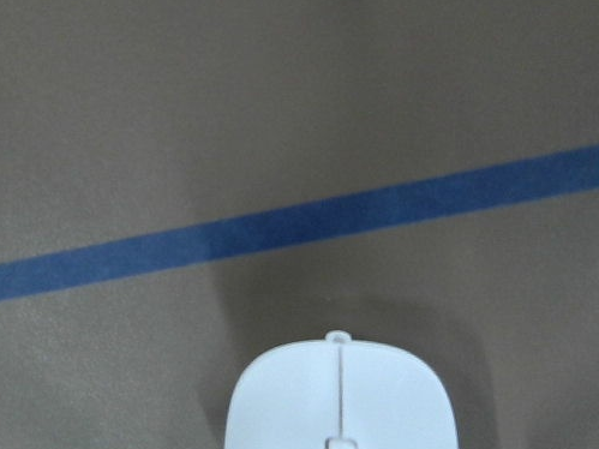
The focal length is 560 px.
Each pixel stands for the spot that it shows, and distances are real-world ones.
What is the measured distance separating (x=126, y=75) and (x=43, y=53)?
0.063ft

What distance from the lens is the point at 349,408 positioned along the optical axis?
0.411 feet

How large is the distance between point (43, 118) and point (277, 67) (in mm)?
56

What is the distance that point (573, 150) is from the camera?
0.12m

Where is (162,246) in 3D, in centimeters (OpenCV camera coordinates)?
(-3.4, 0.6, 13.7)

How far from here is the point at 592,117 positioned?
12.3 centimetres

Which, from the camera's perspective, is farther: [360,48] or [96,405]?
[96,405]

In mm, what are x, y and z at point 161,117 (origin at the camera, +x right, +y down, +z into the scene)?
(-32, -25, 127)

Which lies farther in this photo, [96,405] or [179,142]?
[96,405]

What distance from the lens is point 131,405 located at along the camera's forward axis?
153 mm

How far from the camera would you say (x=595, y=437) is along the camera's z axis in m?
0.15

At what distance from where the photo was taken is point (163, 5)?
4.69 inches

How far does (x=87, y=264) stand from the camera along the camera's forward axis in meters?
0.14

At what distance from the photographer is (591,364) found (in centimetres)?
14.2

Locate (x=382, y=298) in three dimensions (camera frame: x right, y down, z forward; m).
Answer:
(0.020, 0.018, 0.139)

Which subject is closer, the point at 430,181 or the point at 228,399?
the point at 430,181

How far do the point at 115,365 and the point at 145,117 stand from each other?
68mm

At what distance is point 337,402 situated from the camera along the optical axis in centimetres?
12.5

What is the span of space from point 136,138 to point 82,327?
54mm

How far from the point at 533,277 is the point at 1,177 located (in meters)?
0.13

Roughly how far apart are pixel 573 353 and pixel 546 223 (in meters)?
0.04
